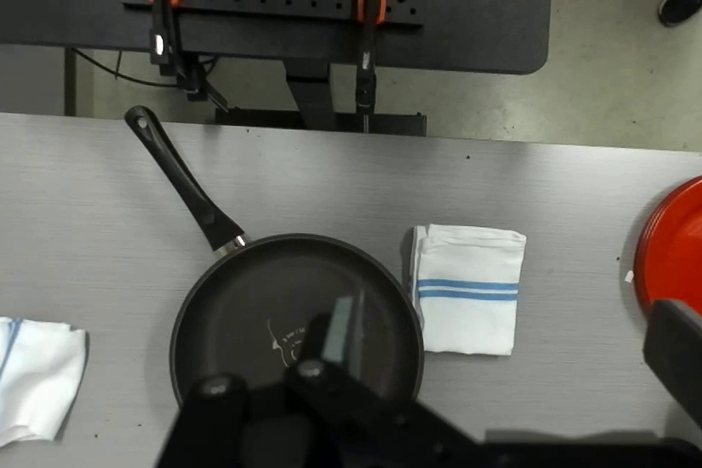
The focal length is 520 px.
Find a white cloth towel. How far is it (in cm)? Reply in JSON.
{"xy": [20, 354], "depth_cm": 59.6}
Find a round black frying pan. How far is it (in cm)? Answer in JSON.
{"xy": [277, 279], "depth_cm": 66.7}
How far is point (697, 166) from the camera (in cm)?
72.5
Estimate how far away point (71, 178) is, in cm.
66.6
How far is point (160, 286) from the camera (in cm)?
68.2
